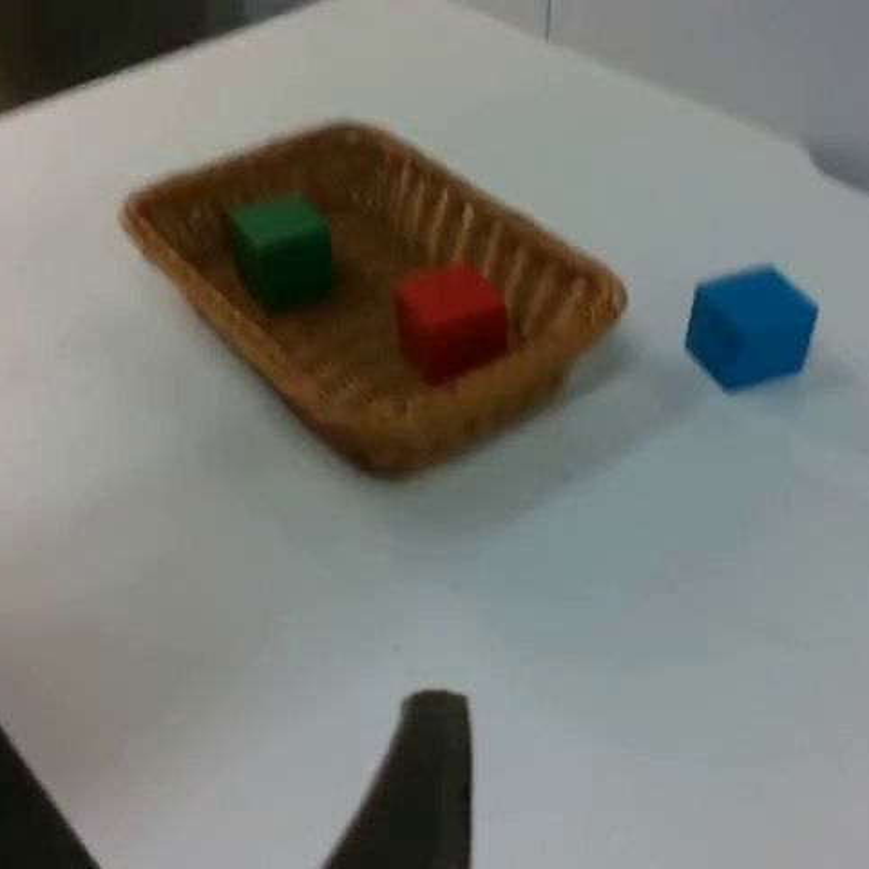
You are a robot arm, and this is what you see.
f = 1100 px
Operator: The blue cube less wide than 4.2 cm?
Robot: No.
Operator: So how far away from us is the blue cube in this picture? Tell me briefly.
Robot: 60.6 cm from the camera.
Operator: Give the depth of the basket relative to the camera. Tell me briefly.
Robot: Its depth is about 56.2 cm.
